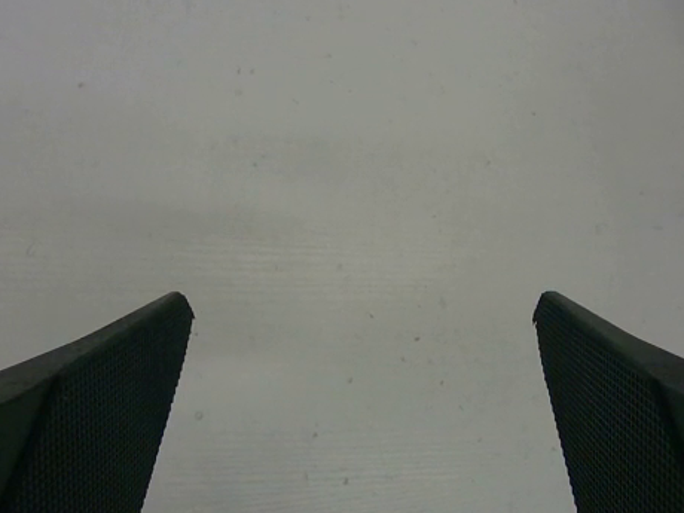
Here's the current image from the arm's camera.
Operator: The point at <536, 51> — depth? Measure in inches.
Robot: 16.7 in
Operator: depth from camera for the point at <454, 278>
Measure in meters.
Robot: 0.373 m
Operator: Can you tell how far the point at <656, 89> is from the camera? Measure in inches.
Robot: 18.1 in
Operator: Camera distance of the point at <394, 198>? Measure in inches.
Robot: 14.5 in
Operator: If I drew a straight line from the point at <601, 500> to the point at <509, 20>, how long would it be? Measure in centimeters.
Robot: 39.4 cm
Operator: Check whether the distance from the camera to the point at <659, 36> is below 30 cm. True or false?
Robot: False
